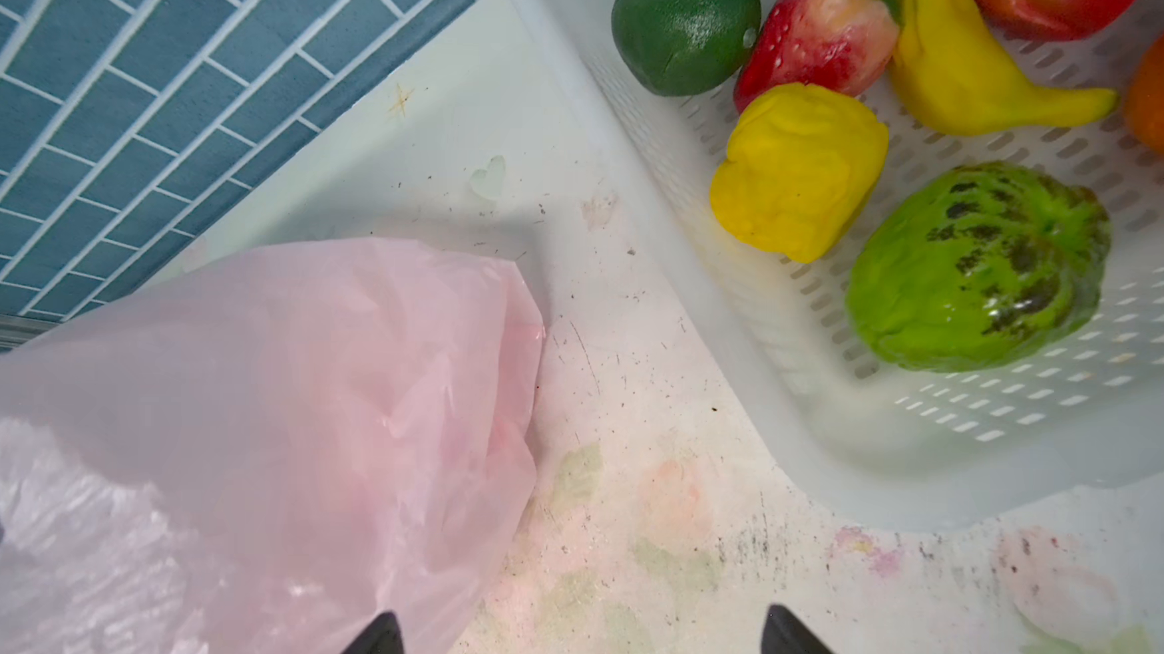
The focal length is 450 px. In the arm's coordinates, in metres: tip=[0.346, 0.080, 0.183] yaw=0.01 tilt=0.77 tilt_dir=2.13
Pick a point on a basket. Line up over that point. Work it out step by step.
Basket: pixel (1065, 406)
Where the gripper would land: (711, 519)
Error right in the picture ≈ 0.113 m
Error up in the picture ≈ 0.046 m
Picture right, in the arm's axes = (cos(yaw), sin(yaw)) = (cos(0.01), sin(0.01)) = (1.000, 0.010)
Picture up, in the arm's axes = (-sin(yaw), cos(yaw)) = (-0.010, 1.000)
Move = error right × picture right + error up × picture up = 0.113 × (1.000, 0.010) + 0.046 × (-0.010, 1.000) = (0.113, 0.047) m
Target = tip + move = (0.346, 0.080) + (0.113, 0.047) = (0.459, 0.127) m
Distance to move = √(0.113² + 0.047²) = 0.122 m
Lined up before moving (within 0.02 m)? 0.122 ≥ 0.02, so no
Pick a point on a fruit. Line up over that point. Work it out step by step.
Fruit: pixel (800, 169)
Where the gripper would land: (711, 519)
Error right in the picture ≈ 0.053 m
Error up in the picture ≈ 0.140 m
Picture right, in the arm's axes = (cos(yaw), sin(yaw)) = (cos(0.01), sin(0.01)) = (1.000, 0.010)
Picture up, in the arm's axes = (-sin(yaw), cos(yaw)) = (-0.010, 1.000)
Move = error right × picture right + error up × picture up = 0.053 × (1.000, 0.010) + 0.140 × (-0.010, 1.000) = (0.052, 0.141) m
Target = tip + move = (0.346, 0.080) + (0.052, 0.141) = (0.398, 0.221) m
Distance to move = √(0.052² + 0.141²) = 0.150 m
Lined up before moving (within 0.02 m)? 0.150 ≥ 0.02, so no
